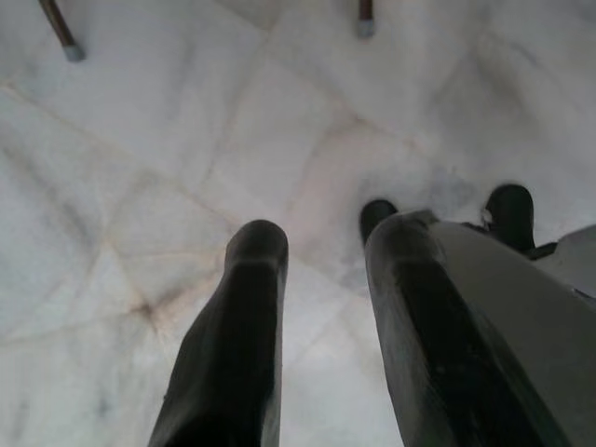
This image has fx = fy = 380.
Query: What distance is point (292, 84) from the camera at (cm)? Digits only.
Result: 57.8
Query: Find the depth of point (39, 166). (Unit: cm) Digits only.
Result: 62.6
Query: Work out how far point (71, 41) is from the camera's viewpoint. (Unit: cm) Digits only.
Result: 56.6
